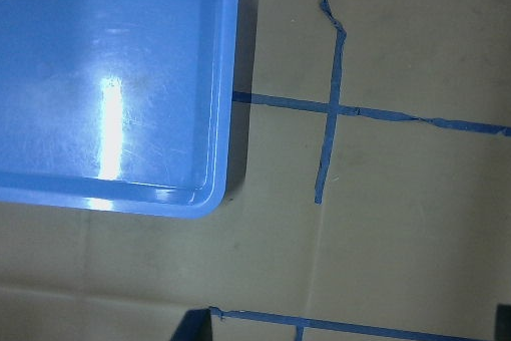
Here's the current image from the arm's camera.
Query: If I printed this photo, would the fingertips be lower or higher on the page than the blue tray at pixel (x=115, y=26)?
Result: Lower.
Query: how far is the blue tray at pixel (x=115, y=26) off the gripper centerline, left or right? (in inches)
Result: Left 8.4 in.
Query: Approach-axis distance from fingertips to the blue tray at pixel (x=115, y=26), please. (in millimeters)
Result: 322 mm.
